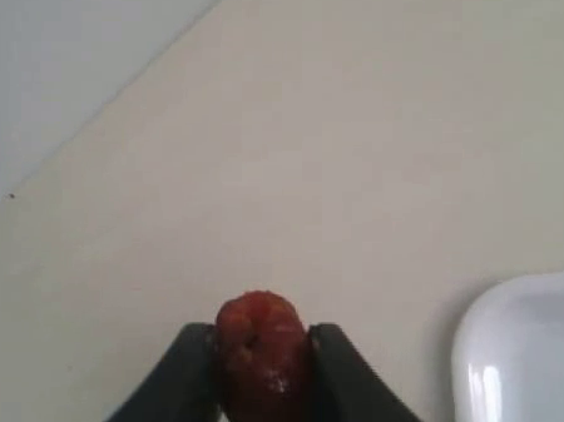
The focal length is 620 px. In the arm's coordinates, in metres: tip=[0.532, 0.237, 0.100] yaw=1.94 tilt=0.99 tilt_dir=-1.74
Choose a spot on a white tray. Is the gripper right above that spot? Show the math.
White tray: at (558, 353)
Spot straight below the gripper: (559, 324)
Error right in the picture ≈ 0.000 m
Error up in the picture ≈ -0.009 m
Picture right, in the arm's axes = (cos(yaw), sin(yaw)) = (cos(1.94), sin(1.94)) = (-0.361, 0.933)
Picture up, in the arm's axes = (-sin(yaw), cos(yaw)) = (-0.933, -0.361)
Move = error right · picture right + error up · picture up = 0.000 · (-0.361, 0.933) + (-0.009) · (-0.933, -0.361) = (0.008, 0.003) m
New position = tip + move = (0.532, 0.237) + (0.008, 0.003) = (0.540, 0.240) m
Length of the move = √(0.008² + 0.003²) = 0.009 m
Lined up (within 0.02 m)? 0.009 < 0.02, so yes
